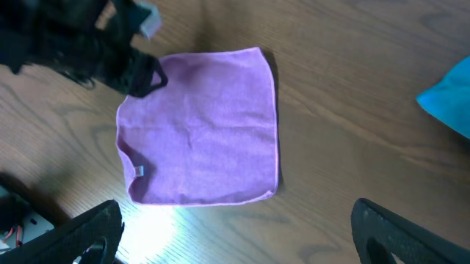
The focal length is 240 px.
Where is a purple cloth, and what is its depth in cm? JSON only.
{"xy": [196, 136], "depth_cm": 43.9}
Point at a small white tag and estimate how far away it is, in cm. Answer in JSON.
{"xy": [139, 169], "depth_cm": 43.6}
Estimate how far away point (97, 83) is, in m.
0.49
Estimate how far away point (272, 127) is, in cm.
42.4
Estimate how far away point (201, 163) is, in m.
0.43
